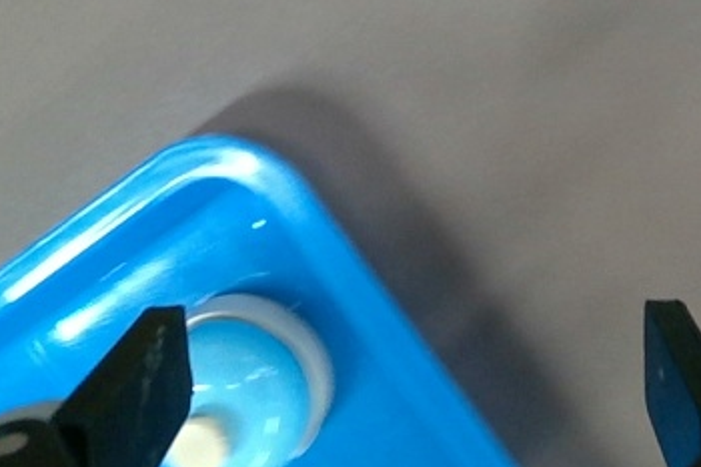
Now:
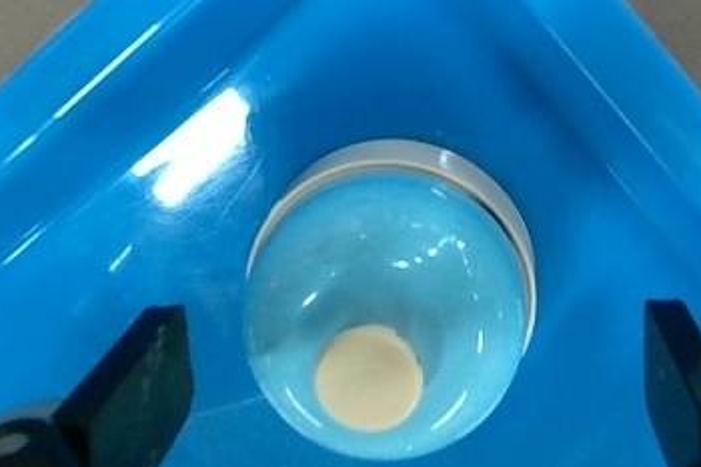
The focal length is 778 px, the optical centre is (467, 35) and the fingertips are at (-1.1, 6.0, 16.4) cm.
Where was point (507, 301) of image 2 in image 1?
[294, 409]
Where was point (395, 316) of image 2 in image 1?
[219, 414]
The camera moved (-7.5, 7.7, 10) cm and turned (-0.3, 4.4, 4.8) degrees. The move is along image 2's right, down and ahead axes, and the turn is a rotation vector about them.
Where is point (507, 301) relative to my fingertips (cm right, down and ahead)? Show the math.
Same point in image 1: (294, 409)
Lens distortion: small
With the camera's turn undone = (294, 409) rotated by (0.3, -4.4, -4.8) degrees = (263, 427)
Disparity in x = 263 - 507 = -244 px
Pixels from centre = 263 - 467 = -204 px
Depth = (focal length · move right - pixels from centre · move ahead) / disparity = (778 · (-7.5) - (-204) · 10) / (-244) = (-5835 - (-2040)) / (-244) = -3795 / (-244) = 15.6 cm
Right of the camera = (x - centre x) · depth / focal length = (507 - 467) · 15.6 / 778 = 0.8 cm
Down from the camera = (y - centre y) · depth / focal length = (301 - 35) · 15.6 / 778 = 5.3 cm
Offset = (right, down, depth) - fingertips = (0.8, 5.3, 15.6) - (-1.1, 6.0, 16.4) = (1.9, -0.7, -0.8) cm
Between the fingers? yes
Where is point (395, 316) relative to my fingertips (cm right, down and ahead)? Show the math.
Same point in image 1: (219, 414)
Lens distortion: small
With the camera's turn undone = (219, 414) rotated by (0.3, -4.4, -4.8) degrees = (186, 441)
Disparity in x = 186 - 395 = -209 px
Pixels from centre = 186 - 467 = -281 px
Depth = (focal length · move right - pixels from centre · move ahead) / disparity = (778 · (-7.5) - (-281) · 10) / (-209) = (-5835 - (-2810)) / (-209) = -3025 / (-209) = 14.5 cm
Right of the camera = (x - centre x) · depth / focal length = (395 - 467) · 14.5 / 778 = -1.3 cm
Down from the camera = (y - centre y) · depth / focal length = (316 - 35) · 14.5 / 778 = 5.2 cm
Offset = (right, down, depth) - fingertips = (-1.3, 5.2, 14.5) - (-1.1, 6.0, 16.4) = (-0.2, -0.8, -1.9) cm
Between the fingers? yes
